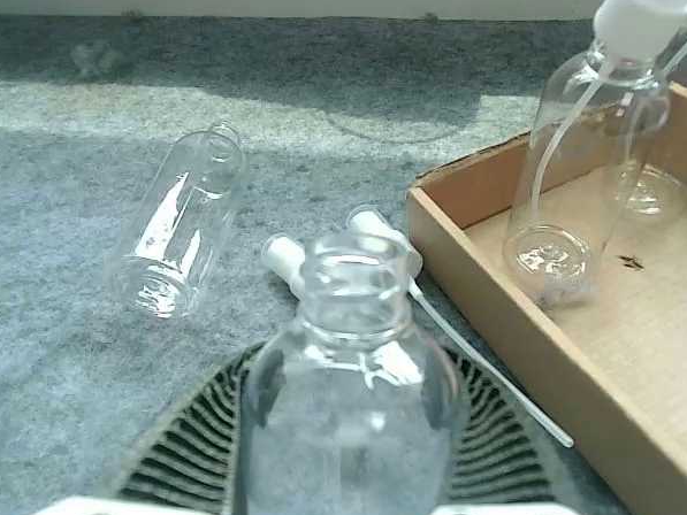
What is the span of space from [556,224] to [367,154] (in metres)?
0.124

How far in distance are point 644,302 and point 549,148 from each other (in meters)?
0.088

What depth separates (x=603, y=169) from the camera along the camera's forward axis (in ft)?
0.602

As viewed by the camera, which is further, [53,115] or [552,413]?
[53,115]

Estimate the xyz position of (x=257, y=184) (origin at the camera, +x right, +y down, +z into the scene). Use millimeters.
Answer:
(-48, -40, 287)

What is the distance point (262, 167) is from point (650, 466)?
0.230 m

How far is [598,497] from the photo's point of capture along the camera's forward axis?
0.171 metres

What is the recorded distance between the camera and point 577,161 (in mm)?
185

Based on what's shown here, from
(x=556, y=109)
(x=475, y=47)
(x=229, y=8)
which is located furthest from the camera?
(x=229, y=8)

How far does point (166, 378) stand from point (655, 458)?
174mm

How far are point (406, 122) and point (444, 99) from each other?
0.034 m

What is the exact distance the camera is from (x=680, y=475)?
136mm

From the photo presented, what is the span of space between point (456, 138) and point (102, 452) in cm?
23.5

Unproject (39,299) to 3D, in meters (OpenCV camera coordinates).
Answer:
(-0.141, 0.019, 0.245)

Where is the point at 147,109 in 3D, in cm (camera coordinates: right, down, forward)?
(-12.8, -9.7, 34.4)

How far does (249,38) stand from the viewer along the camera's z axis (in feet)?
1.305

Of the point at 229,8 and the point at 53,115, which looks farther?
the point at 229,8

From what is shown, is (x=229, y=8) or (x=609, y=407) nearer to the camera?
(x=609, y=407)

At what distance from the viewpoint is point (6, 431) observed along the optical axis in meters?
0.203

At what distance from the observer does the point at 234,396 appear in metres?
0.097

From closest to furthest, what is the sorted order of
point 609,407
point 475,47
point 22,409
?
1. point 609,407
2. point 22,409
3. point 475,47

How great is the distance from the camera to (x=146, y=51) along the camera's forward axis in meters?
0.396

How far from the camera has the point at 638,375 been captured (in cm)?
19.7
